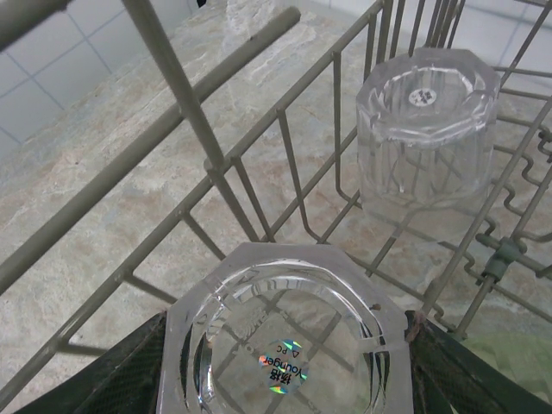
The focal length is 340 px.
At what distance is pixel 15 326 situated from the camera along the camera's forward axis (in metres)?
0.283

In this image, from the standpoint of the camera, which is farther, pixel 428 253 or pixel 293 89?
pixel 428 253

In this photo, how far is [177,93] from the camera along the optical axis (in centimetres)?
8.1

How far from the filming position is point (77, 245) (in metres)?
0.314

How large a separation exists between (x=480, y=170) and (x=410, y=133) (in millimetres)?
50

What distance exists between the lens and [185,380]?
0.276ft

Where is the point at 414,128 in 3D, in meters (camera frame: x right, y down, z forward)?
(0.065, -0.038, 0.161)

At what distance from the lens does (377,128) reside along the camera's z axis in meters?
0.169

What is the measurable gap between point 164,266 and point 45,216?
15.0 cm

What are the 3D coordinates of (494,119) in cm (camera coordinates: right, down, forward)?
(10.3, -4.2, 16.0)

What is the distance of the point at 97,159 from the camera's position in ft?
1.190

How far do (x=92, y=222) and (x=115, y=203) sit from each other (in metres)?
0.027

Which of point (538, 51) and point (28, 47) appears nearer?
point (538, 51)

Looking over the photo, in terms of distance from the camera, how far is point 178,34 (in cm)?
45.2

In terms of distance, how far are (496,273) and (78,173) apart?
389mm

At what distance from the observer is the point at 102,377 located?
61 mm

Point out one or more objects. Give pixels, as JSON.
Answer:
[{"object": "stickered clear cup", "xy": [285, 346]}, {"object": "small shiny sticker", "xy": [283, 366]}]
